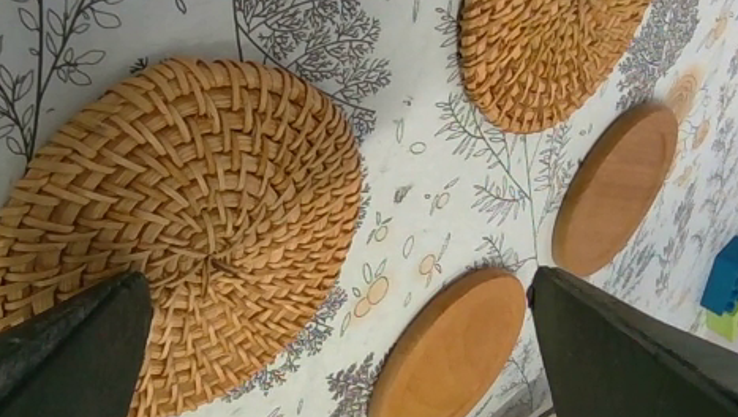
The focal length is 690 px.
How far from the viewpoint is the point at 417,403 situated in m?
0.28

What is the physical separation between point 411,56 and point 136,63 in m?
0.08

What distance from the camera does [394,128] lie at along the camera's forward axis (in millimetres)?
197

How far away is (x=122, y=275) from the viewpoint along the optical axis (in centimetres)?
13.7

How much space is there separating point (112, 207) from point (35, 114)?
0.02 m

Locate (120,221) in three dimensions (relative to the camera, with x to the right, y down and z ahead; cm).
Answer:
(-5.0, 0.3, 13.7)

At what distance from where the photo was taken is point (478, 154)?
23.4 centimetres

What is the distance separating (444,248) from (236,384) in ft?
0.32

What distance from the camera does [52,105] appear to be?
0.407ft

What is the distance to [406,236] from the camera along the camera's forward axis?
0.23 m

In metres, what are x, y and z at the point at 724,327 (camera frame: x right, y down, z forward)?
(0.322, 0.108, 0.633)

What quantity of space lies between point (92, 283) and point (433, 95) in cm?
11.0

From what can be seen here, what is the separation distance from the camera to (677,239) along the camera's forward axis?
454mm

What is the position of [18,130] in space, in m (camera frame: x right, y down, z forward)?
(-0.064, -0.014, 0.121)

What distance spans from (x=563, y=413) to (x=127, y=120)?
0.331 ft

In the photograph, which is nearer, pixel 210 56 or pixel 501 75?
pixel 210 56

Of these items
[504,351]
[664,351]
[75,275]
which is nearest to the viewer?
[664,351]

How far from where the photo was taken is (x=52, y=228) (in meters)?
0.13

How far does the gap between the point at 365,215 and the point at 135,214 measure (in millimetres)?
83

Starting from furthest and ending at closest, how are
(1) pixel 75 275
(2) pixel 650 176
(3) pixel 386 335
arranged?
(2) pixel 650 176 → (3) pixel 386 335 → (1) pixel 75 275

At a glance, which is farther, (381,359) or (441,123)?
(381,359)

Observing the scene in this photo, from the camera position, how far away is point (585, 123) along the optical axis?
28.2 centimetres
